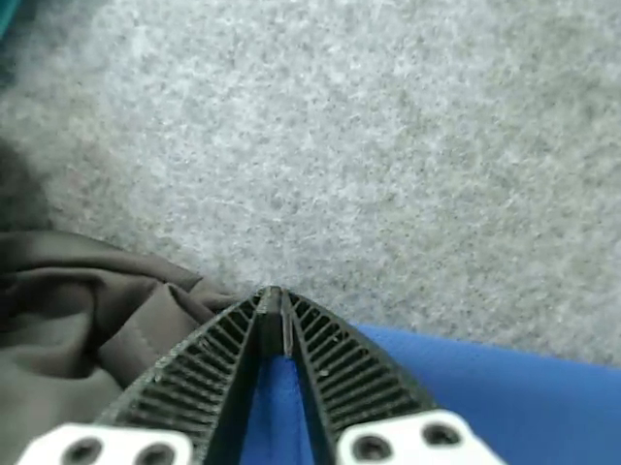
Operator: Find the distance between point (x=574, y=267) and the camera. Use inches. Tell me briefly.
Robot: From the lens, point (x=574, y=267) is about 4.8 inches away.
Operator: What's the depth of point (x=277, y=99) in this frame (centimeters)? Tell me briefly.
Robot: From the lens, point (x=277, y=99) is about 12.4 centimeters away.
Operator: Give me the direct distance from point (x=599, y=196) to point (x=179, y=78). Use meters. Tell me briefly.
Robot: Measured point to point, point (x=599, y=196) and point (x=179, y=78) are 0.120 meters apart.
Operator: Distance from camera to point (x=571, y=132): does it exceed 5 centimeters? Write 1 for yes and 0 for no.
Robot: 1
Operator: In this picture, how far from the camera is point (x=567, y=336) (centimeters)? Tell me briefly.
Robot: The z-distance from the camera to point (x=567, y=336) is 12.2 centimeters.
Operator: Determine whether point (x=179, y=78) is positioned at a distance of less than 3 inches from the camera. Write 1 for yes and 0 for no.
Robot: 0
